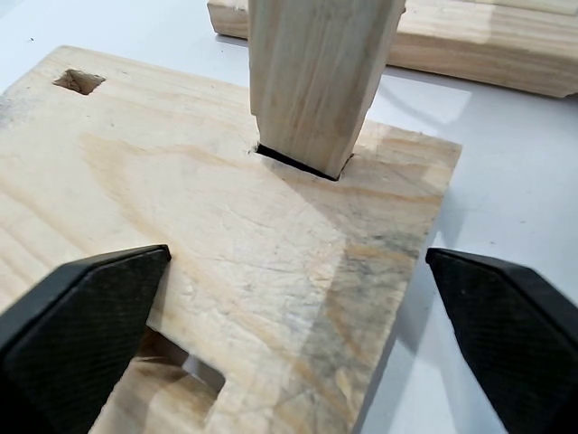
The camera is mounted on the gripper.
**Question:** Please report the distance between the lens and the surface at (51, 135). Tell me briefly.
**Answer:** Roughly 12.9 centimeters.

**Question:** What distance separates the surface at (252, 169) from the surface at (330, 139)? Tell me briefly.
**Answer:** Looks like 3.5 centimeters.

**Question:** I want to know how far the surface at (287, 278) is from the camera. Tell me briefly.
**Answer:** Maybe 8.1 centimeters.

**Question:** Say whether the surface at (436, 345) is located less than 8.2 centimeters from the camera that shot this.
**Answer:** No

**Question:** Estimate how far from the lens the surface at (330, 139) is. Tell me briefly.
**Answer:** 9.8 centimeters, roughly.

